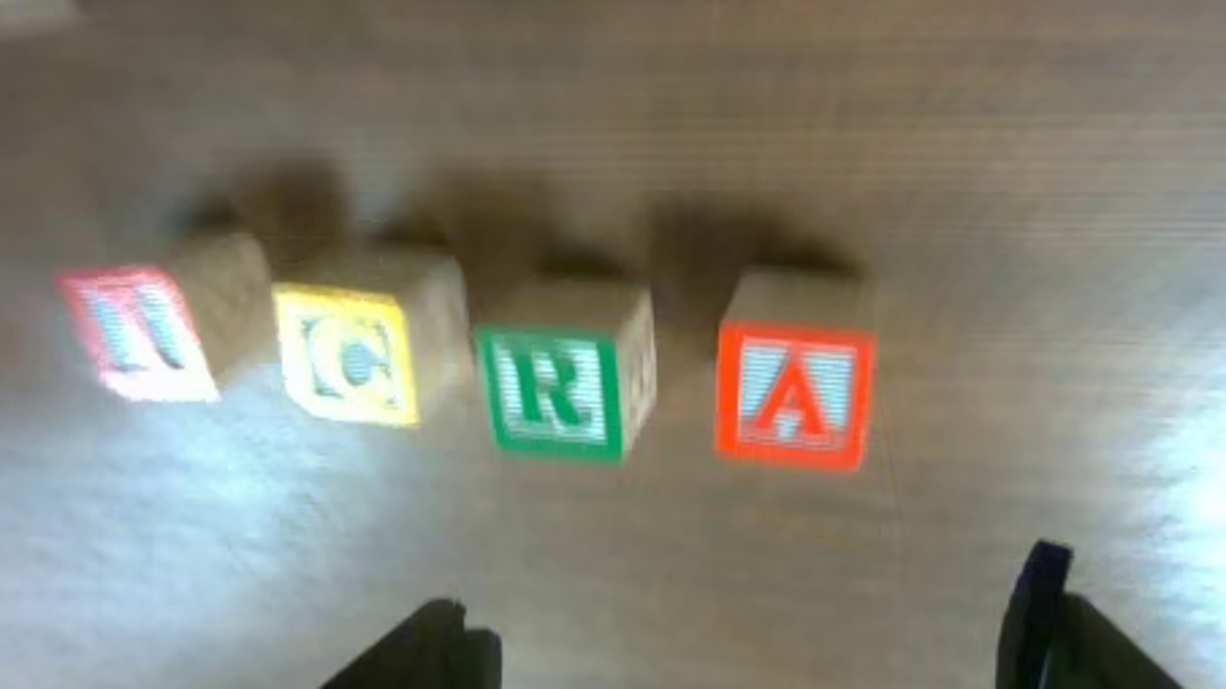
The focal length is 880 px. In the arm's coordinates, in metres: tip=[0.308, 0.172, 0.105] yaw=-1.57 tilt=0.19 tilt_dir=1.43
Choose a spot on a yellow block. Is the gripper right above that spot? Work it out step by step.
Yellow block: at (340, 326)
Spot straight below the gripper: (779, 348)
Gap right in the image ≈ -0.093 m
Gap up in the image ≈ -0.003 m
Image right, in the arm's axes = (cos(yaw), sin(yaw)) = (cos(-1.57), sin(-1.57)) = (0.001, -1.000)
Image up, in the arm's axes = (-sin(yaw), cos(yaw)) = (1.000, 0.001)
Move = gap right * image right + gap up * image up = -0.093 * (0.001, -1.000) + (-0.003) * (1.000, 0.001) = (-0.003, 0.093) m
Goal = tip + move = (0.308, 0.172) + (-0.003, 0.093) = (0.305, 0.265) m
Distance to move = sqrt((-0.003)^2 + 0.093^2) = 0.093 m
Lined up (within 0.02 m)? 0.093 >= 0.02, so no
